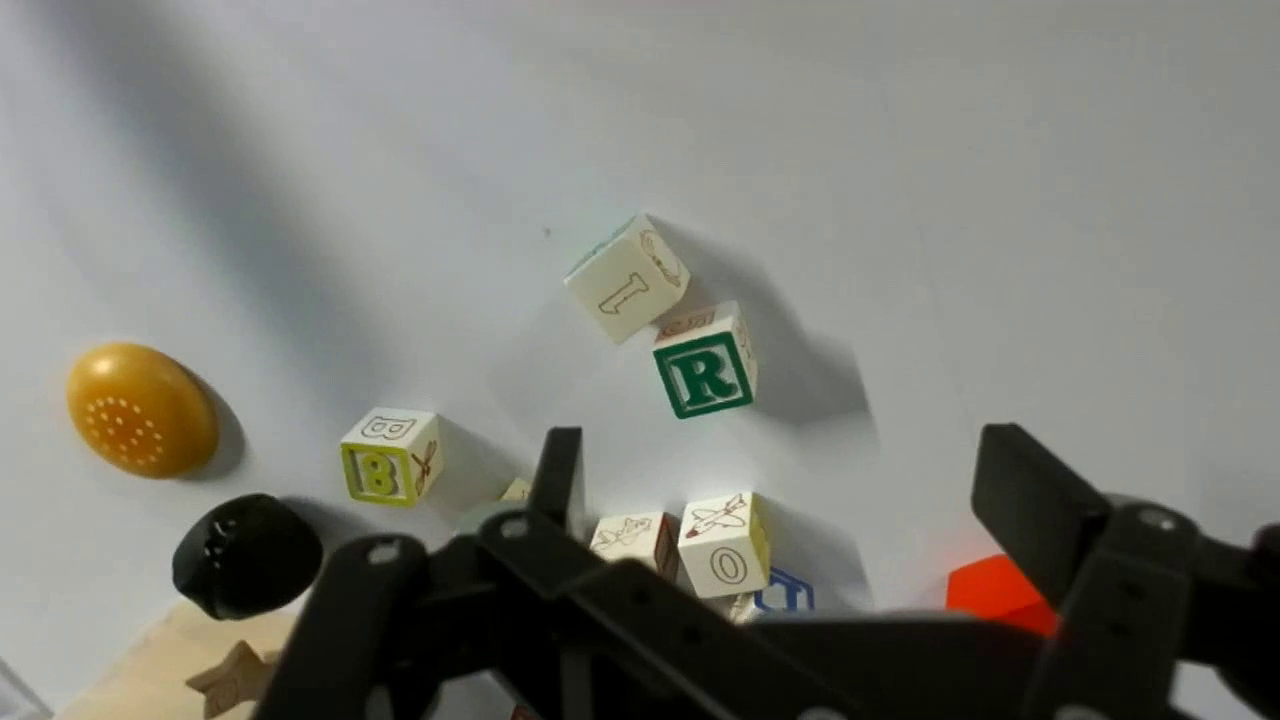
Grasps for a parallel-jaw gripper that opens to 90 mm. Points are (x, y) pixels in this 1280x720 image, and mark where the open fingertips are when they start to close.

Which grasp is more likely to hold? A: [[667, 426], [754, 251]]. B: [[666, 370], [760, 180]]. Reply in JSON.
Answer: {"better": "A", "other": "blocked"}

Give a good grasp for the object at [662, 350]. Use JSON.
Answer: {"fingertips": [[648, 362], [776, 325]]}

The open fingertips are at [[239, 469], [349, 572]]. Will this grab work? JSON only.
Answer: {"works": false, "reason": "slips"}

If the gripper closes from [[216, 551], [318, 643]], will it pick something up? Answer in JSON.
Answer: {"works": false, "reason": "finger_hits_object"}

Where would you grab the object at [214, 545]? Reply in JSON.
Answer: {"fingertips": [[180, 508], [336, 581]]}

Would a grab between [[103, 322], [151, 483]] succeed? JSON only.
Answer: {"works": true}

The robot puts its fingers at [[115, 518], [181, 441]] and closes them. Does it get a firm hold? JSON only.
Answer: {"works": false, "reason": "finger_hits_object"}

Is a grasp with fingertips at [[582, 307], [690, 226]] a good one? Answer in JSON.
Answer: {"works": true}

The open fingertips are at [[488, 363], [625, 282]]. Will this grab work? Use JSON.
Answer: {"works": false, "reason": "finger_hits_object"}

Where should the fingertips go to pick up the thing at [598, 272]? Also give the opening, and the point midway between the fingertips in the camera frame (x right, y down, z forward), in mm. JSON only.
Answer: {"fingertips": [[590, 325], [696, 220]], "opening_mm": 60, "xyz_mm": [-2, -33, 274]}

